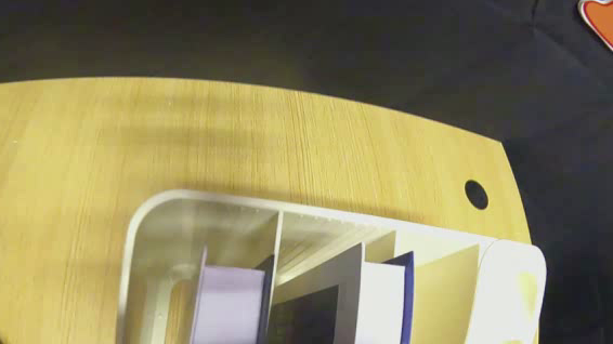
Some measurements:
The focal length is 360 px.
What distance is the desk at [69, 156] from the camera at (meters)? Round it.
Around 0.36 m.
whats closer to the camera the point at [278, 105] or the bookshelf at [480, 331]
The bookshelf at [480, 331], it seems.
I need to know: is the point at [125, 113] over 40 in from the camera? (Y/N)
N
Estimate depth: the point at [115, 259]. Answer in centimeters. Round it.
The point at [115, 259] sits about 31 cm away.
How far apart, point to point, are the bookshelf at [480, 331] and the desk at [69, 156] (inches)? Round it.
About 19 in, straight-line.
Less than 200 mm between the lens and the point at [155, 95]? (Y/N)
N
